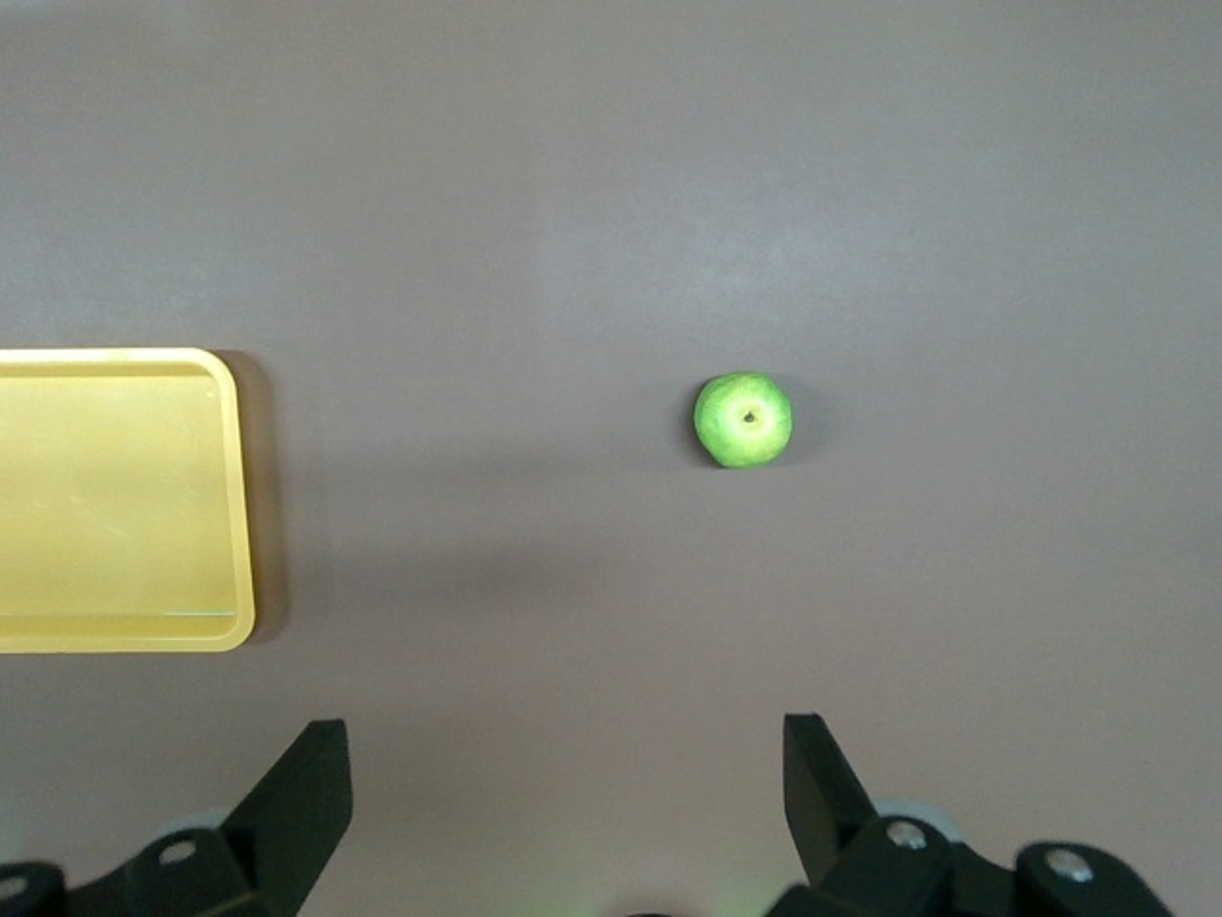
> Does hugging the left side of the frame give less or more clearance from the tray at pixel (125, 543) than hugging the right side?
Less
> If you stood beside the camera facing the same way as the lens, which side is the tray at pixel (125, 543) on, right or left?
Left
